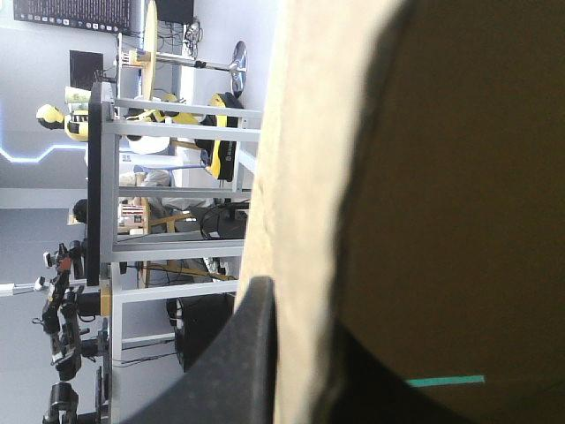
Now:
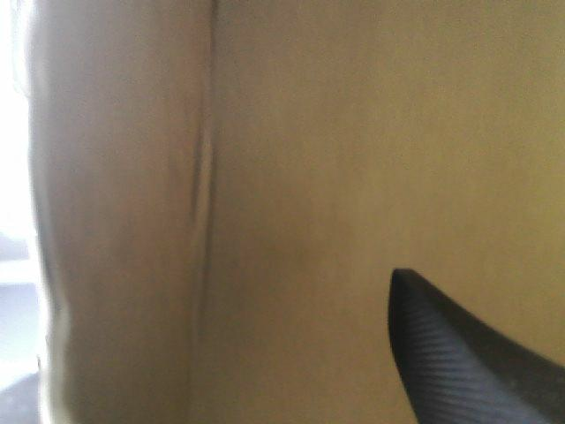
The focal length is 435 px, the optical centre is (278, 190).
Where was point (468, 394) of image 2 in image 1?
on the gripper
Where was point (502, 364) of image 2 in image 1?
on the gripper
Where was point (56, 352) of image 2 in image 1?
moved
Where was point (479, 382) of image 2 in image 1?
on the gripper
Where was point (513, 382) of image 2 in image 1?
on the gripper
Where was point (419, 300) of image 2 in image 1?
on the gripper
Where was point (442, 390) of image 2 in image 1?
on the gripper
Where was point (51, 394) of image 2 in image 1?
on the gripper
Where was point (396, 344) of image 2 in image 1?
on the gripper
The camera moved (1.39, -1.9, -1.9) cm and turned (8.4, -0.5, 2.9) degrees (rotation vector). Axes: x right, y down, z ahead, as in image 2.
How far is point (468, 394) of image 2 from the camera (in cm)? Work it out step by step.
Match in image 1: it moves with the camera, so can't triangulate
Estimated depth ≈ 7.5 cm
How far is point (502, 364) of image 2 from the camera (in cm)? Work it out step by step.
Match in image 1: it moves with the camera, so can't triangulate
Estimated depth ≈ 7.3 cm
